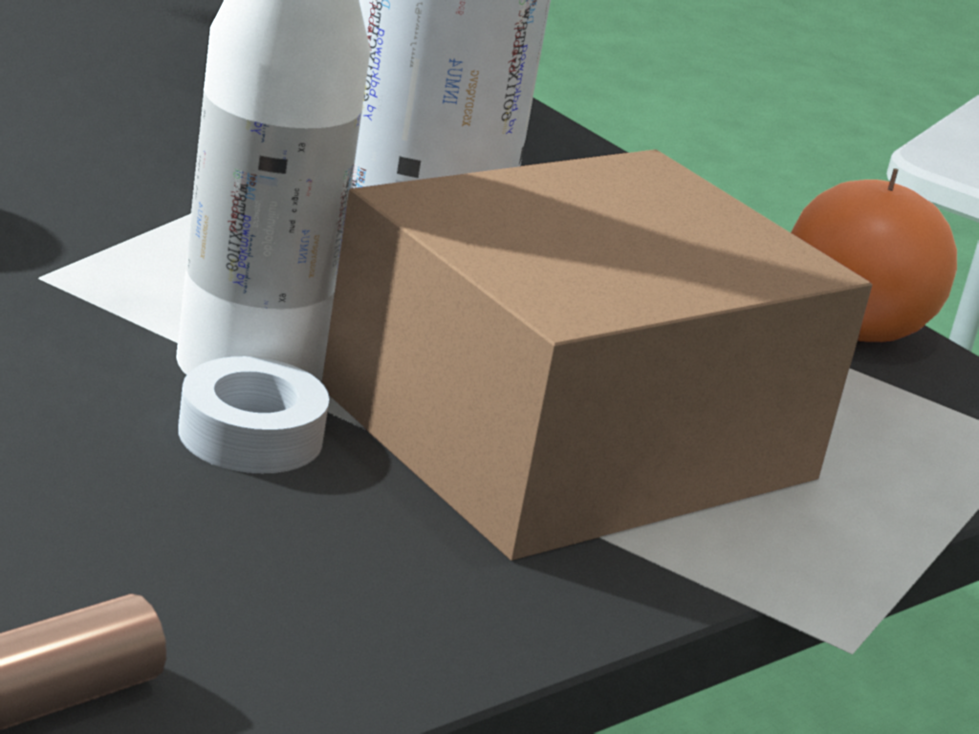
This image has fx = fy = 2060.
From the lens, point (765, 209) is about 296.5 cm away.
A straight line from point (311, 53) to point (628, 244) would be 13.9 cm long.
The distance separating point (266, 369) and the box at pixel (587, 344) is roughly 14.8 cm.
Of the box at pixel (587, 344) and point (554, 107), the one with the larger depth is point (554, 107).
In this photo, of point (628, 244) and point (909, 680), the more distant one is point (909, 680).
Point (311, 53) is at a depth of 74.5 cm.
